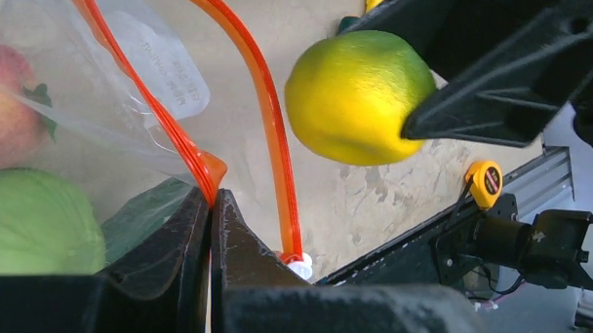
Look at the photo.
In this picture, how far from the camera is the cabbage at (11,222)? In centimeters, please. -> The cabbage at (11,222) sits about 21.4 centimeters away.
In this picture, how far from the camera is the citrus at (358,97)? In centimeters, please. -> The citrus at (358,97) sits about 18.9 centimeters away.
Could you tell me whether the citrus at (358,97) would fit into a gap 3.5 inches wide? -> yes
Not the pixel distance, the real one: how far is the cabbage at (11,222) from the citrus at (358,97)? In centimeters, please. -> roughly 18.3 centimeters
